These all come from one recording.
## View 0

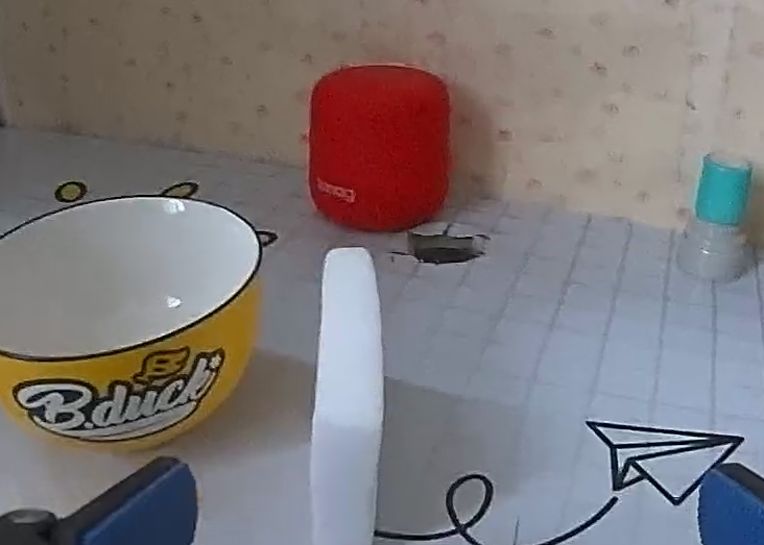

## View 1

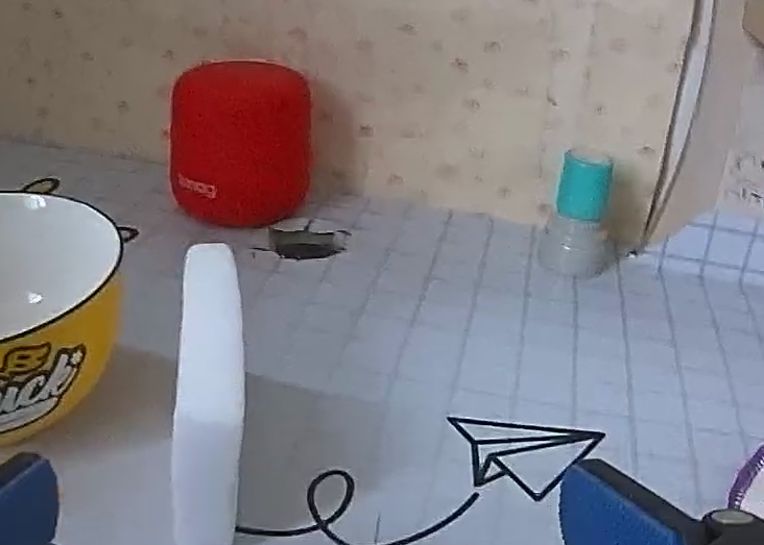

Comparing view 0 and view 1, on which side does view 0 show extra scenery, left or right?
left
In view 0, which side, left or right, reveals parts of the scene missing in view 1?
left
